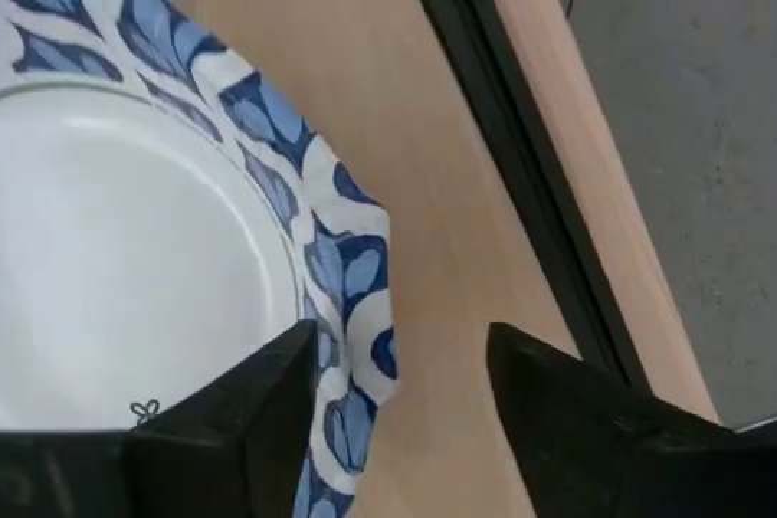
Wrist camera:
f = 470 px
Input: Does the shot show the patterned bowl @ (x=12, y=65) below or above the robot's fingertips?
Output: above
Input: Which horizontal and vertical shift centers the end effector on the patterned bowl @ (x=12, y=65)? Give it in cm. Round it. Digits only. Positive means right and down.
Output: [-11, -6]
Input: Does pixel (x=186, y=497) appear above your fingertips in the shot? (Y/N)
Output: N
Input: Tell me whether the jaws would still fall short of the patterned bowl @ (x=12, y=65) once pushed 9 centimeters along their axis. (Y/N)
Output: N
